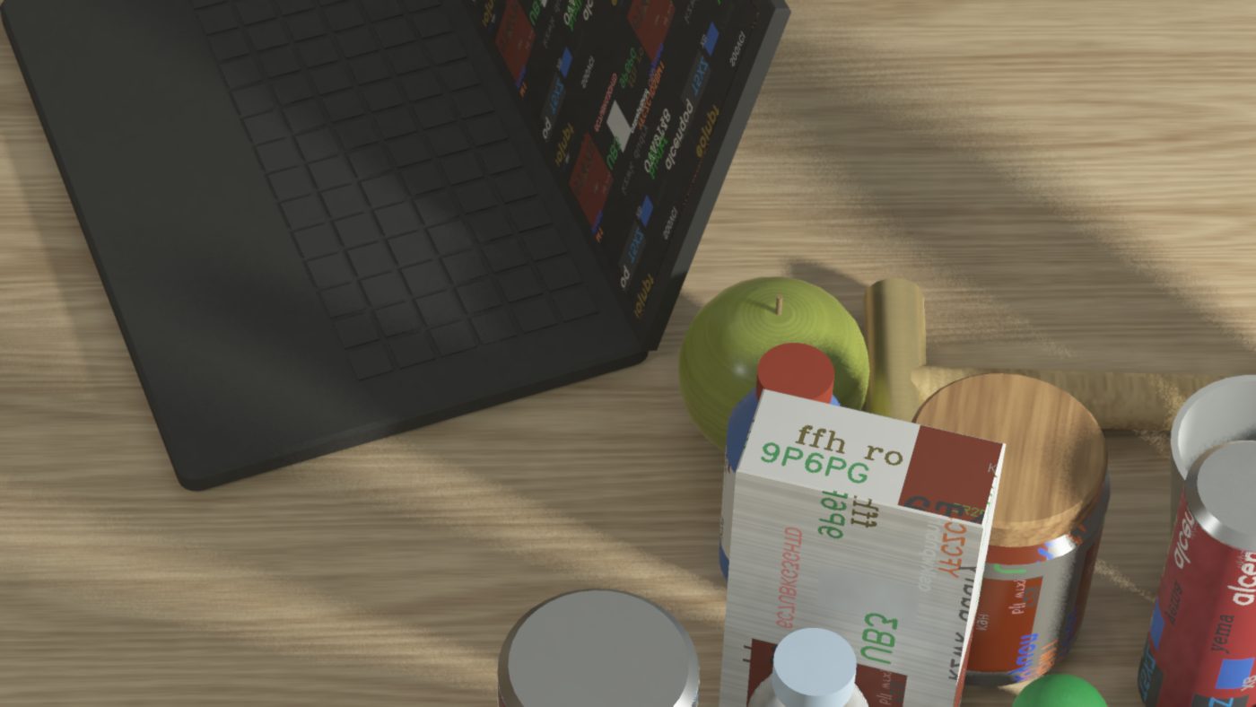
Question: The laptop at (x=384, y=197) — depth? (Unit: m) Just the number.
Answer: 1.44

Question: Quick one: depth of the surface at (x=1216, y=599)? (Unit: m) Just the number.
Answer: 1.20

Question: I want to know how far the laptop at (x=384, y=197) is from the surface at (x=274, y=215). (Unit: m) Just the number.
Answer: 0.05

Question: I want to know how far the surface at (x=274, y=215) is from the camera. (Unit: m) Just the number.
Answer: 1.44

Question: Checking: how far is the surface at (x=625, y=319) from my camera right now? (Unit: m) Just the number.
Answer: 1.40

